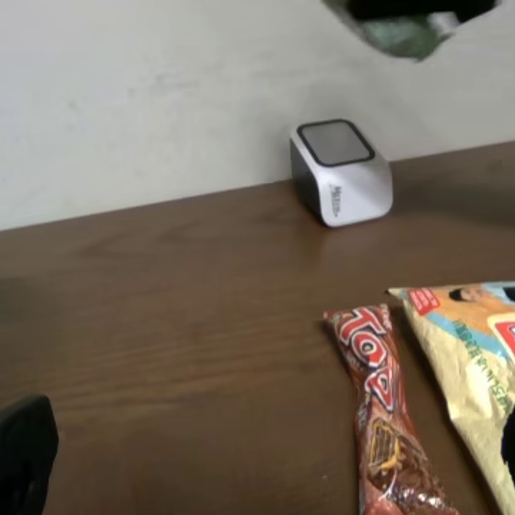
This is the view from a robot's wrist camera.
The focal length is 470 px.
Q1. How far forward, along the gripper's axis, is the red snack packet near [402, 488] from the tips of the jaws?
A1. around 8.8 centimetres

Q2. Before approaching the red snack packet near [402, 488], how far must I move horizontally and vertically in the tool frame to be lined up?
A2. right: 6.4 centimetres, then down: 13.5 centimetres

